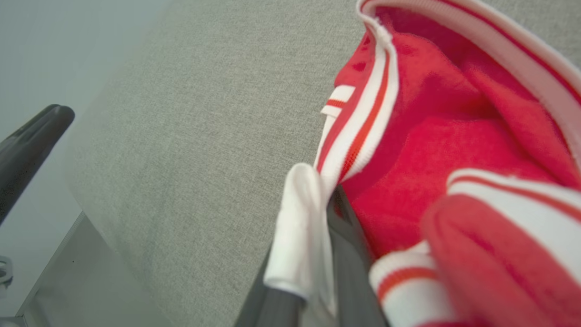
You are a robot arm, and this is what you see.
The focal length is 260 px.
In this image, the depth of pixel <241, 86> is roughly 22.4 cm.
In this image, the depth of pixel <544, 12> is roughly 12.0 cm.
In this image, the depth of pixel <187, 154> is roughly 22.8 cm.
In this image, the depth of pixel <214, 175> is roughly 20.1 cm.
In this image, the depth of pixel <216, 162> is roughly 20.5 cm.
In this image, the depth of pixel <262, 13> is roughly 25.6 cm.
